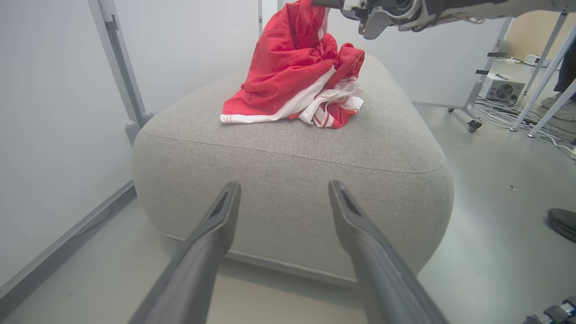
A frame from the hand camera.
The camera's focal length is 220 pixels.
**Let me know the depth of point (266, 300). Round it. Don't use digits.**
Forty-seven centimetres.

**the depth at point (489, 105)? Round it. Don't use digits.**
One hundred fifty-three centimetres.

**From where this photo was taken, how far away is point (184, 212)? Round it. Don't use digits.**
Thirty-nine centimetres.

